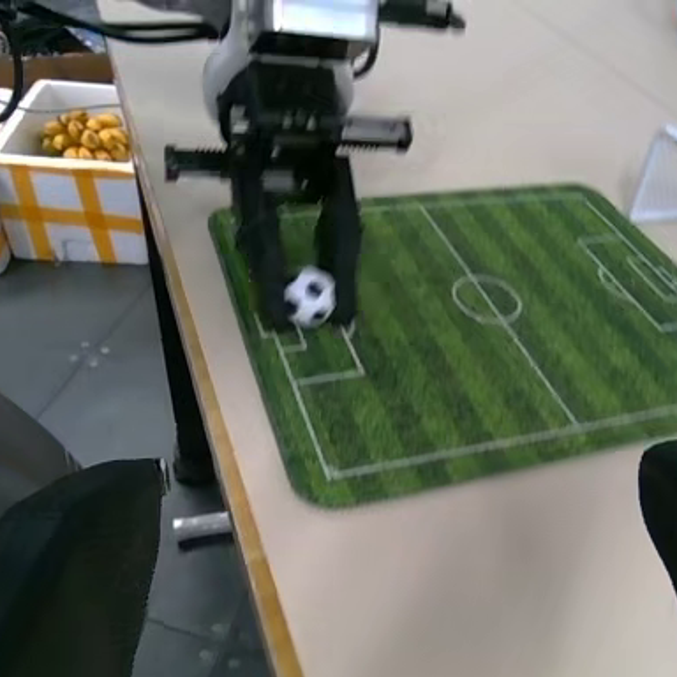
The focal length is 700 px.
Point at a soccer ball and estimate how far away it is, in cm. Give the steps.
Pixel: (309, 295)
Opposite edges: (307, 267), (312, 326)
Span in the image = sqrt((312 - 307)^2 + (326 - 267)^2) = 59 px
Actual span: about 2.4 cm
Distance from the camera = focal length * actual span / span in the image = 700 * 2.4 / 59 = 28.5 cm
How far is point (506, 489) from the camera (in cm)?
24.7
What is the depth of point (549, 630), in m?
0.21
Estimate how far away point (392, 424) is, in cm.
26.1
